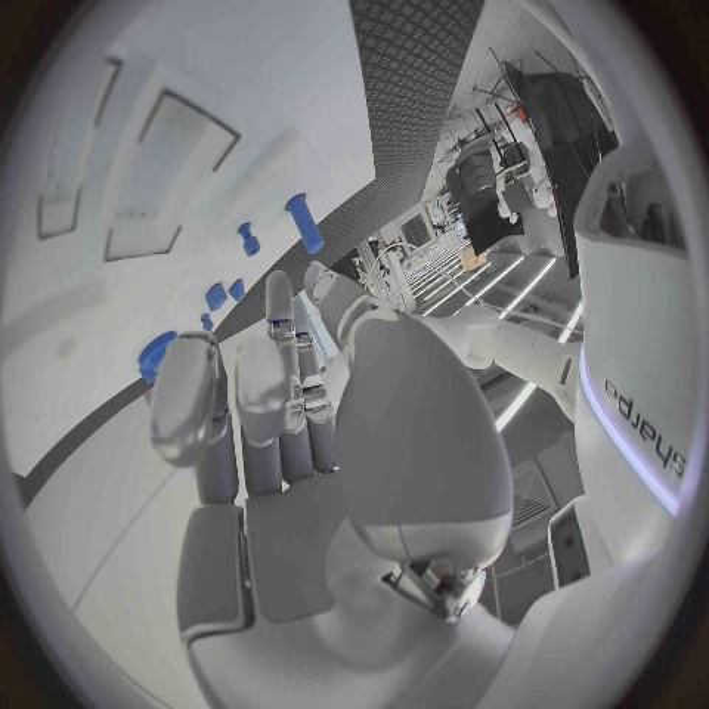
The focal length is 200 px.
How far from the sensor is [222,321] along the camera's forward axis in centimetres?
34.7

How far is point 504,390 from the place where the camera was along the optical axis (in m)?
2.859

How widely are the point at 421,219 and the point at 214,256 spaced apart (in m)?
2.415

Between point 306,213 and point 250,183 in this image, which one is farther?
point 306,213

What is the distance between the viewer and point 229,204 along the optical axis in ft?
0.335

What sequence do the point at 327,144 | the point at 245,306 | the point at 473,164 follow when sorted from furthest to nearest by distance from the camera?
the point at 473,164 → the point at 245,306 → the point at 327,144

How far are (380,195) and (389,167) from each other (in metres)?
0.083

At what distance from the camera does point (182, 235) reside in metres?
0.090

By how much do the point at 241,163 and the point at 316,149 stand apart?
0.057m

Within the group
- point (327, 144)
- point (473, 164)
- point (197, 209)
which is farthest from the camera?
point (473, 164)

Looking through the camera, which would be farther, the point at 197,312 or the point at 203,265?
the point at 197,312

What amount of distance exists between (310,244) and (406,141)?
0.495 feet

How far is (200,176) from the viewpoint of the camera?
6.2 centimetres

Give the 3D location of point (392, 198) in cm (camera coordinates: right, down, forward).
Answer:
(8.8, -24.1, 33.7)

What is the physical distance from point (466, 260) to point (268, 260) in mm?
3732

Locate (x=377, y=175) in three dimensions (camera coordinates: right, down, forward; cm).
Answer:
(3.9, -18.4, 21.5)

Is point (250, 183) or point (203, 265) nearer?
point (250, 183)

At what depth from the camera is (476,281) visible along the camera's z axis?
3.414m

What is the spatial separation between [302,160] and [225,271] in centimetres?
12.0

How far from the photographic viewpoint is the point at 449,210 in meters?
2.808

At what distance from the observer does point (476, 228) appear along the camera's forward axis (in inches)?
88.29

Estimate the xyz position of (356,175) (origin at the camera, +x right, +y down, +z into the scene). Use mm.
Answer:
(10, -152, 179)

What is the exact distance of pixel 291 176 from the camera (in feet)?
0.396
